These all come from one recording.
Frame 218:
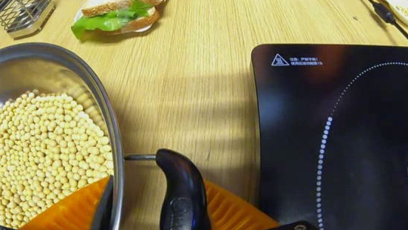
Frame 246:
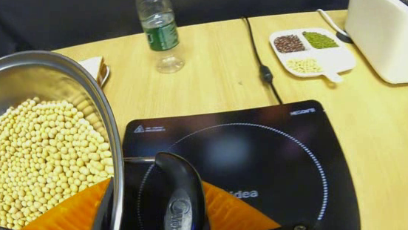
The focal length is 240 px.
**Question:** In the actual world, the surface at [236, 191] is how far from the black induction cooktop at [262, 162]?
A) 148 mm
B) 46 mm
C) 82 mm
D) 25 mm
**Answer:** B

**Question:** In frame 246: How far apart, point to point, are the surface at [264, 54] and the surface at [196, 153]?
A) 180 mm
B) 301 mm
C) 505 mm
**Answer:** B

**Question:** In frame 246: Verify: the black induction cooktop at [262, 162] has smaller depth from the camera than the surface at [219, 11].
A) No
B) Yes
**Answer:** B

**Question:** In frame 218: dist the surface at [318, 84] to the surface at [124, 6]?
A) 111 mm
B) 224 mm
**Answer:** B

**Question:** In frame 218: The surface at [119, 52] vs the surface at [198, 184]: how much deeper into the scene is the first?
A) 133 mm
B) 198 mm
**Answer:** A

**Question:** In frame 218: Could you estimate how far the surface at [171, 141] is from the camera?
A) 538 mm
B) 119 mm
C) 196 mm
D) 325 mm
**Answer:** C

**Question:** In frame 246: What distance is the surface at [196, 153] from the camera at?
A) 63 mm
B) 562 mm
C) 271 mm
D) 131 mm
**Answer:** C

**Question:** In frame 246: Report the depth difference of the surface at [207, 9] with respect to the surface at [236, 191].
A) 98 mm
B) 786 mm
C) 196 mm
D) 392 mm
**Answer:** D

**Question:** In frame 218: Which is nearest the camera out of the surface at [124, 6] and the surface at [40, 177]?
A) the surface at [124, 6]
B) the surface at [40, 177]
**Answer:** B

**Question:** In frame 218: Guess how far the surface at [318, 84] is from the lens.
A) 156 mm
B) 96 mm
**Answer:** A

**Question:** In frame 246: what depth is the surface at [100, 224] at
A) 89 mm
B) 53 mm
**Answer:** A

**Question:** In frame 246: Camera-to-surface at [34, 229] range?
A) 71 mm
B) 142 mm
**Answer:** A

